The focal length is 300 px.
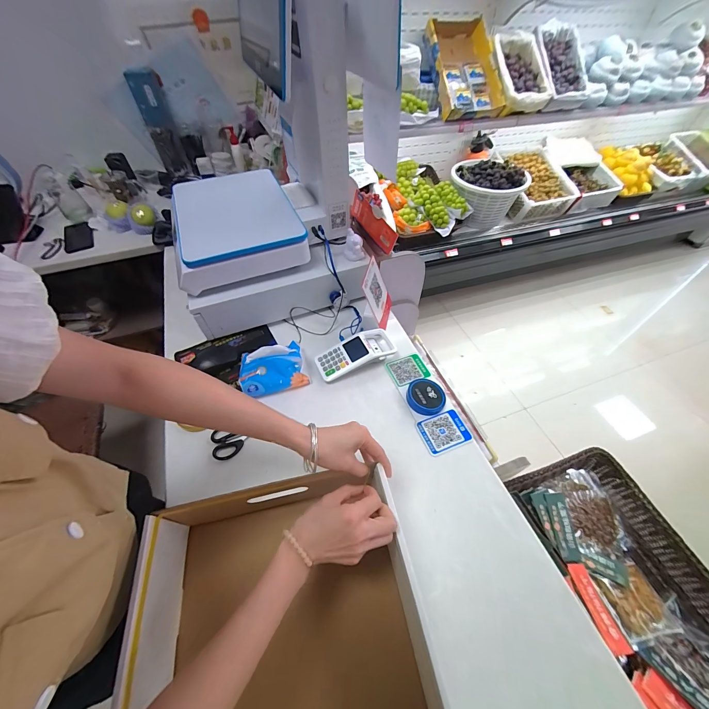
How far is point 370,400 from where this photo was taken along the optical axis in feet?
2.017

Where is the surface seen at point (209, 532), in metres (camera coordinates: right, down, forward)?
(-0.227, 0.278, 0.466)

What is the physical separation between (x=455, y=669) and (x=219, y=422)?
1.427 feet

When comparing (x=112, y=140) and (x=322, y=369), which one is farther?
(x=112, y=140)

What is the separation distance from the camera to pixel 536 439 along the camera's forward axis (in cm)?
133.1

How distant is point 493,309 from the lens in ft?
5.759

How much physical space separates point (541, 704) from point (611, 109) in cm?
185.4

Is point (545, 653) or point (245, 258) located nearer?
point (545, 653)

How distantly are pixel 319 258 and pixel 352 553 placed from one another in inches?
23.88

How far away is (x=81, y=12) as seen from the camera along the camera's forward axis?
728 mm

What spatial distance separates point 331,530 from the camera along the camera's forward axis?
347mm

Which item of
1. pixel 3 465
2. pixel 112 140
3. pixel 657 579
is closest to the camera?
pixel 3 465

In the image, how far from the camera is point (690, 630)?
502mm

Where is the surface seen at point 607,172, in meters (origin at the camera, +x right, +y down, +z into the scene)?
(1.270, -0.917, 1.503)

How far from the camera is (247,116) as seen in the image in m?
1.023

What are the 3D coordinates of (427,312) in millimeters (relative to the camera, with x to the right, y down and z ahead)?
(434, -247, 1777)

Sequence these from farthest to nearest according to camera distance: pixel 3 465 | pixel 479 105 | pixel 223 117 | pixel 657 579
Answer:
pixel 479 105 > pixel 223 117 > pixel 657 579 > pixel 3 465

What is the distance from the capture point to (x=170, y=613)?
1.311ft

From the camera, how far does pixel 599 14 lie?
114.8 centimetres

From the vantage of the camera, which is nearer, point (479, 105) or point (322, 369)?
point (322, 369)

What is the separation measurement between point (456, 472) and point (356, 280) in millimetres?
471

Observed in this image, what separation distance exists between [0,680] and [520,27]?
77.98 inches

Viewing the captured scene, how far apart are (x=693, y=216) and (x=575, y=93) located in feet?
3.486
